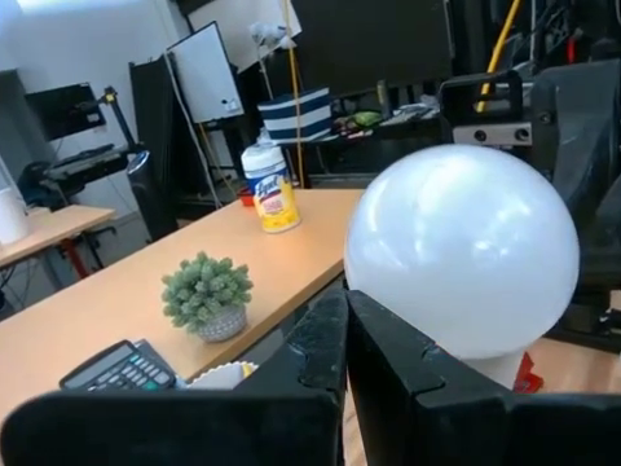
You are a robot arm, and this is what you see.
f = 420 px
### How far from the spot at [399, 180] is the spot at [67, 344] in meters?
That's roughly 0.929 m.

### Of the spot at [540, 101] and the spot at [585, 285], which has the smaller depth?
The spot at [540, 101] is closest.

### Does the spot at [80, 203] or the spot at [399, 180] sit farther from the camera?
The spot at [80, 203] is deeper.

